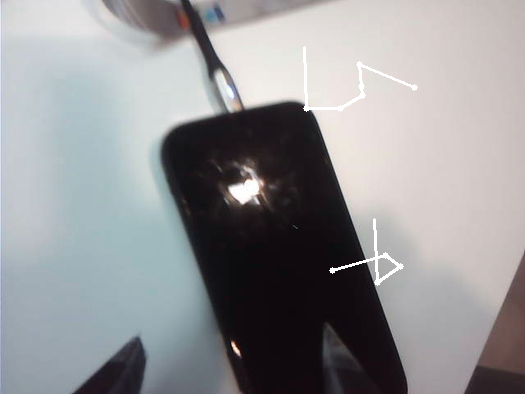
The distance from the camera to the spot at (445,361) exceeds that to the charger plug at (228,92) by 5 centimeters.
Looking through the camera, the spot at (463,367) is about 22 centimeters away.
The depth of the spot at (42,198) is 13 centimeters.
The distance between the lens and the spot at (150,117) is 15 centimeters.
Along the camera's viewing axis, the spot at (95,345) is 14 centimeters out.
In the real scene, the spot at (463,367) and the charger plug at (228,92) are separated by 21 centimeters, point to point.
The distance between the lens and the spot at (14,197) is 13 centimeters.
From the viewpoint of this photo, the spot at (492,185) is 25 centimeters away.
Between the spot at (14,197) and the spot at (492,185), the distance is 27 centimeters.
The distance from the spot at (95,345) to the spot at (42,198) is 6 centimeters.
